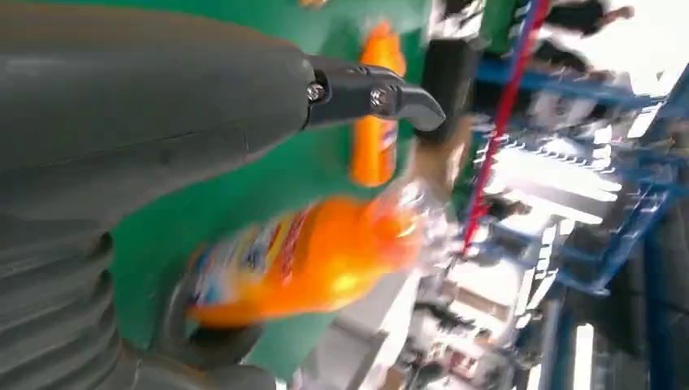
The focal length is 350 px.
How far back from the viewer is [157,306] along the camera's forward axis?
0.344 m

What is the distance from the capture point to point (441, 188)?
962 mm

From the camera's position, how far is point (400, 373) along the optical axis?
1753mm

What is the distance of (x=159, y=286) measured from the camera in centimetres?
33.9

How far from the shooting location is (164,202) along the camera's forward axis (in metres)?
0.316

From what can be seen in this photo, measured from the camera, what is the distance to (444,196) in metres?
0.973
